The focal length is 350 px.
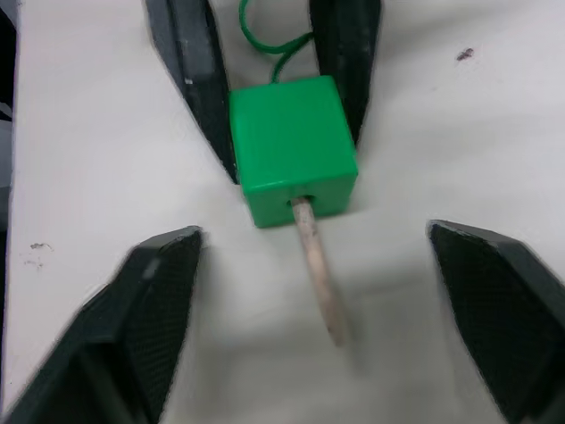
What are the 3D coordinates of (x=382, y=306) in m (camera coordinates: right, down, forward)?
(0.027, 0.025, 0.093)

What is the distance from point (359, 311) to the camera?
0.306 ft

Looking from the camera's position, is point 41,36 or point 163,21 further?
point 41,36

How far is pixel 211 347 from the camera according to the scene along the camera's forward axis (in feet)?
0.303

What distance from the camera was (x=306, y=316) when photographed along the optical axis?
9.4cm

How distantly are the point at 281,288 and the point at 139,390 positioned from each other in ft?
0.144

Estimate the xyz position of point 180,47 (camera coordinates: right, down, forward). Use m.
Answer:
(-0.025, -0.041, 0.086)

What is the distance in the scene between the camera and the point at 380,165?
107 millimetres

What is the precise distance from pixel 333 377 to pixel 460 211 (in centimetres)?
5.8

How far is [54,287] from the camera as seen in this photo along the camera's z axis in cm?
10.2

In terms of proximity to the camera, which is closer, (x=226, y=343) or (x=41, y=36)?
(x=226, y=343)

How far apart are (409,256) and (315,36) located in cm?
7.0

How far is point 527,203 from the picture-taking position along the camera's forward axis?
0.329 ft

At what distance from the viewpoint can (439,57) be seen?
0.119 metres

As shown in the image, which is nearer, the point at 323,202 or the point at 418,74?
the point at 323,202

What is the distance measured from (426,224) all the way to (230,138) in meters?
0.060

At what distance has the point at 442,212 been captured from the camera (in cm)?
10.1

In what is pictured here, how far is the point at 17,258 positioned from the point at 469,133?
14.5cm

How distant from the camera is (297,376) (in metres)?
0.089

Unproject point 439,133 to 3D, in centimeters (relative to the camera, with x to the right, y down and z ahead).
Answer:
(4.9, -2.5, 10.9)

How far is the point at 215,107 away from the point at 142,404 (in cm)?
6.8
